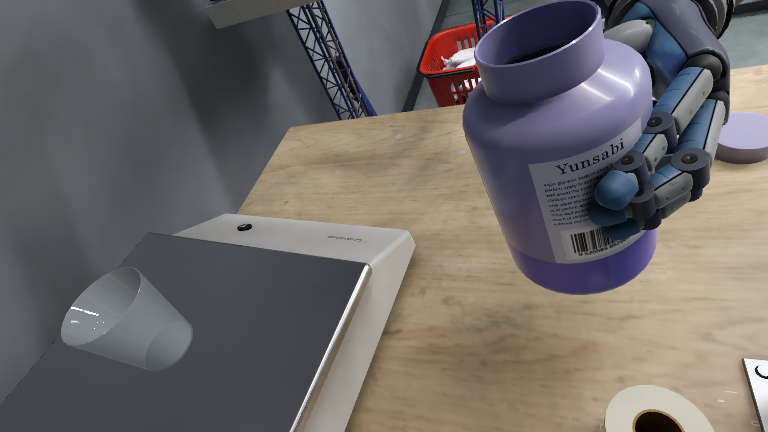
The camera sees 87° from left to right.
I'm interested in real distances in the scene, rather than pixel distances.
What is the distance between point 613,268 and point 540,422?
0.567 ft

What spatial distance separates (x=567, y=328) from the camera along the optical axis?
14.28 inches

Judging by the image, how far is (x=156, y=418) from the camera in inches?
12.46

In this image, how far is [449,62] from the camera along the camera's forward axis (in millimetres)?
2001

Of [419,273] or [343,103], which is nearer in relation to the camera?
[419,273]

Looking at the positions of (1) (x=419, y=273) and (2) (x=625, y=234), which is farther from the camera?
(1) (x=419, y=273)

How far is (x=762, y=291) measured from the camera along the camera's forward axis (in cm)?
33.2

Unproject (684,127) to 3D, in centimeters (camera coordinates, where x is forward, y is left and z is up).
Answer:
(17.4, -12.9, 3.8)

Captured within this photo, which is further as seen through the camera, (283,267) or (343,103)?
(343,103)

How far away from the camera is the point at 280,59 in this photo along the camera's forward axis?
1.231 m

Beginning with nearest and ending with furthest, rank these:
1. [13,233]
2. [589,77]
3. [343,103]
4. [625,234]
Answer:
[589,77] < [625,234] < [13,233] < [343,103]

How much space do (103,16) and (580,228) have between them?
917 mm

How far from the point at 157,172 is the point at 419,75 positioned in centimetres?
184.9

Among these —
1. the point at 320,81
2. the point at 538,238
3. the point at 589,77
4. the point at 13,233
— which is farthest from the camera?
the point at 320,81

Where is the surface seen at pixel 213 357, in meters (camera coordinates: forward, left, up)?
(0.337, 0.142, -0.118)

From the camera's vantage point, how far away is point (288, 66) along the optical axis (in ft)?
4.154

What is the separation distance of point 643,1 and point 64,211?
841 millimetres

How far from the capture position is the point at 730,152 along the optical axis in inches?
16.13

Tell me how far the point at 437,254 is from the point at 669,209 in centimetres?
29.3

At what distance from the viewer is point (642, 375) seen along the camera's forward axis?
0.320 m

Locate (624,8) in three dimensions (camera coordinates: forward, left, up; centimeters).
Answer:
(24.4, -14.5, 12.5)

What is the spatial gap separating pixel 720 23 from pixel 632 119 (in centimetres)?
13.3

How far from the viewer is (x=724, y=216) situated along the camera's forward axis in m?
0.383
